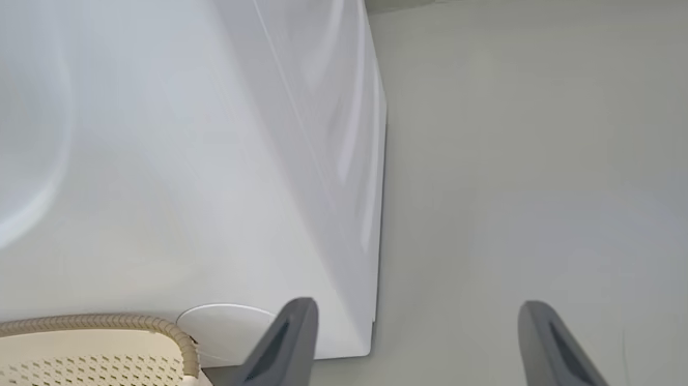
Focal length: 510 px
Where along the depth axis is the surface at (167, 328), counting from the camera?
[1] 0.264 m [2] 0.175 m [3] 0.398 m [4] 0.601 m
3

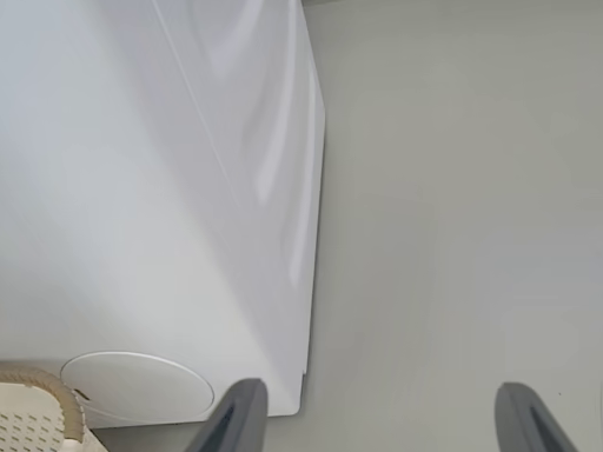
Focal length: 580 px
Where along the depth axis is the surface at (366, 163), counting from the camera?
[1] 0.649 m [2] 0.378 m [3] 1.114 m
1

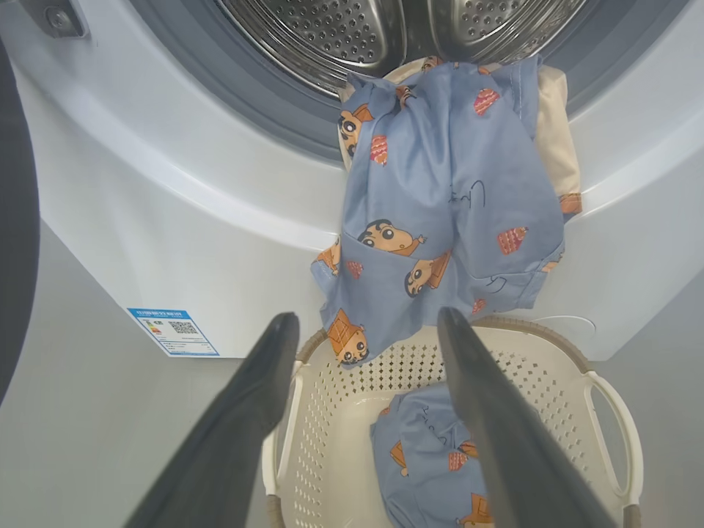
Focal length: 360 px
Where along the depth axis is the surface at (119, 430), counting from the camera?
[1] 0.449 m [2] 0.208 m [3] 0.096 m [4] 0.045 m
1

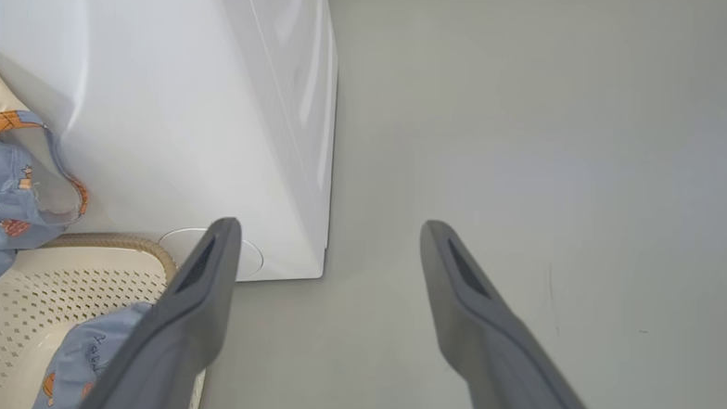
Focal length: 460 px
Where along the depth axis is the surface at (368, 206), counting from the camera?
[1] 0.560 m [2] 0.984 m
1

